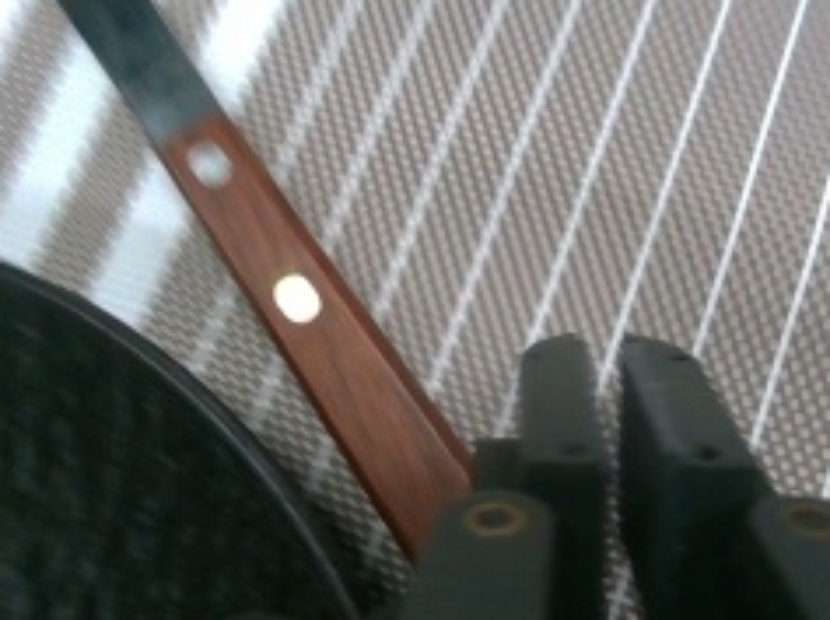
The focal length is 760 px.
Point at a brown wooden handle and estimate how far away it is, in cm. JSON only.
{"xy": [400, 446], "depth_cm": 11.4}
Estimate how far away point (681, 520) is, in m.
0.075
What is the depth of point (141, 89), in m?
0.130
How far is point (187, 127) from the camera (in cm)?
12.6
